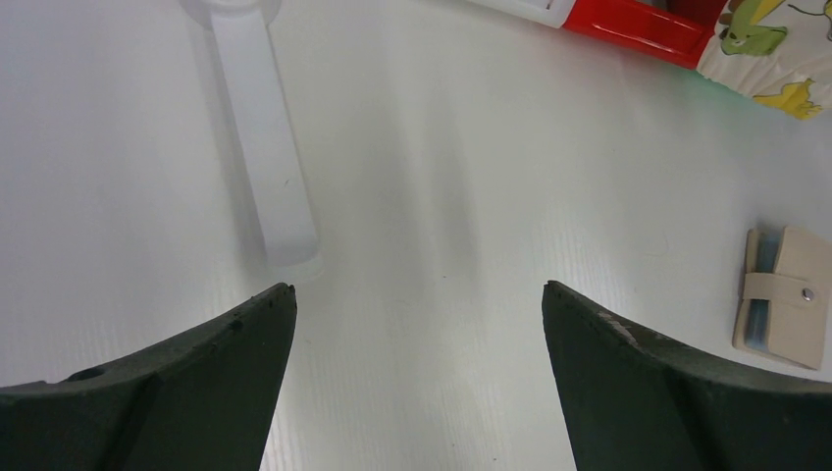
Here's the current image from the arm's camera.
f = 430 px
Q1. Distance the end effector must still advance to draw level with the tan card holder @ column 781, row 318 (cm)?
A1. The tan card holder @ column 781, row 318: 7.8 cm.

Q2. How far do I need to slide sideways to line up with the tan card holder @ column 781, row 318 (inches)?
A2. 11.2 in to the right or so.

